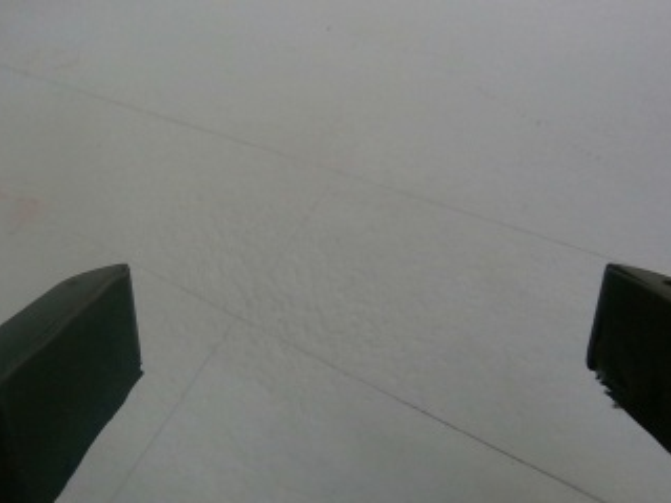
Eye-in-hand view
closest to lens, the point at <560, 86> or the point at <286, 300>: The point at <286, 300>.
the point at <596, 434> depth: 162 mm.
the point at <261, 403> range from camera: 180 mm.
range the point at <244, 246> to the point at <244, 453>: 95 mm.
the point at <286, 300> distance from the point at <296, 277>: 12 mm.
